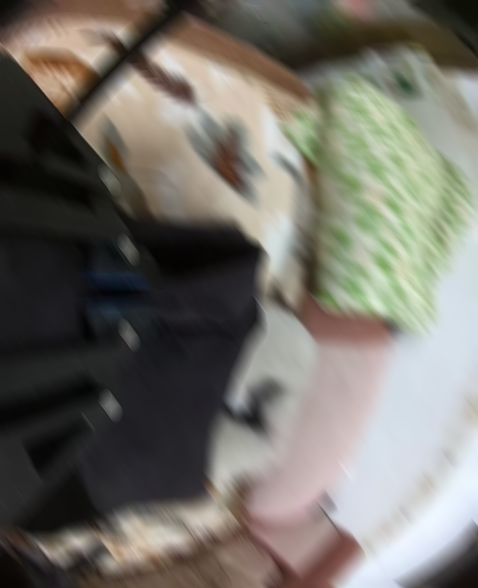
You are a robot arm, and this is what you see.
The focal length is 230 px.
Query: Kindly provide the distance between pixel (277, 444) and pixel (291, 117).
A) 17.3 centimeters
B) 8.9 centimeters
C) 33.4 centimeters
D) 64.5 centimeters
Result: D
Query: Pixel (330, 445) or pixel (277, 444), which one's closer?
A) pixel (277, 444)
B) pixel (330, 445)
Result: A
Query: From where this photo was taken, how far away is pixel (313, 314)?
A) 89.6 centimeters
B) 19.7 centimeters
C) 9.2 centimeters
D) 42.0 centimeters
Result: D
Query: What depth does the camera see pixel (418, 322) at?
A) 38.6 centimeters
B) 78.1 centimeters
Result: A
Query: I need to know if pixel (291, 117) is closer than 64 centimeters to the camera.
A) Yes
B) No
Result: A
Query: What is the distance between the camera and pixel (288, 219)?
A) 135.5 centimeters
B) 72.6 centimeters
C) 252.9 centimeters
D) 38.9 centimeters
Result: D
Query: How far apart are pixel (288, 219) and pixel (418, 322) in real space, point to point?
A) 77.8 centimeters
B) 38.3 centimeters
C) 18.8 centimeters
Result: B
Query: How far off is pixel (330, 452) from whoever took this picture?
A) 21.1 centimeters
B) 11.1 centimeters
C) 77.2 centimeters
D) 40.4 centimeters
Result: D
